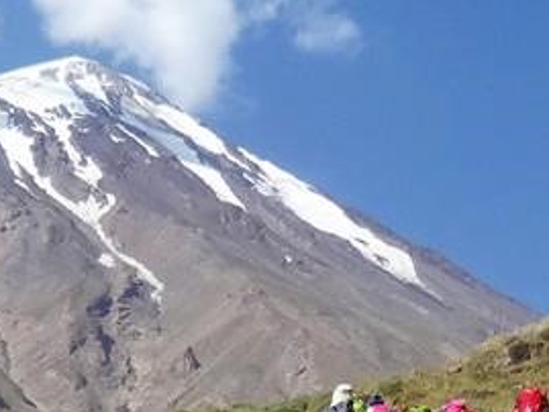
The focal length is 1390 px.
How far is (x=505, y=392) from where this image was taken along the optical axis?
29283 millimetres

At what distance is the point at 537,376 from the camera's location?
98.5 feet

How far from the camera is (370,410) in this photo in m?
15.3

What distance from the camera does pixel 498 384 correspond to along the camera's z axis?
30392mm

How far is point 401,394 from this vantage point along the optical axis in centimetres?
3258

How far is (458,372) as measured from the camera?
33.4m

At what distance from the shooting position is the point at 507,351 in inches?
1330

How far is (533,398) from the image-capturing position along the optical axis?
13.0m

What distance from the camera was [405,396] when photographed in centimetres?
3220
